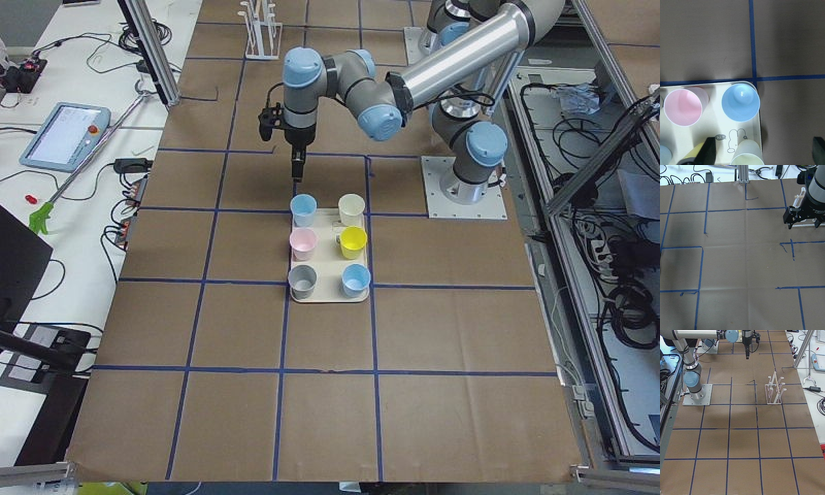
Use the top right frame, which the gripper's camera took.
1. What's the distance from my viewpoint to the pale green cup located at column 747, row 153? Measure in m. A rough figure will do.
About 0.33 meters.
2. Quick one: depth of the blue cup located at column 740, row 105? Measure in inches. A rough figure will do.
Roughly 15 inches from the viewpoint.
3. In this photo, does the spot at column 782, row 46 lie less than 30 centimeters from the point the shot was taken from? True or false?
False.
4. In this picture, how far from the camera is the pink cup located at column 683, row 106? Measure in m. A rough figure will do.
0.38 meters, roughly.
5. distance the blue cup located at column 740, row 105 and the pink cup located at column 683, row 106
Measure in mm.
Looks like 132 millimeters.
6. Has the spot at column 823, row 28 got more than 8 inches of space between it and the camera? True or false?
True.
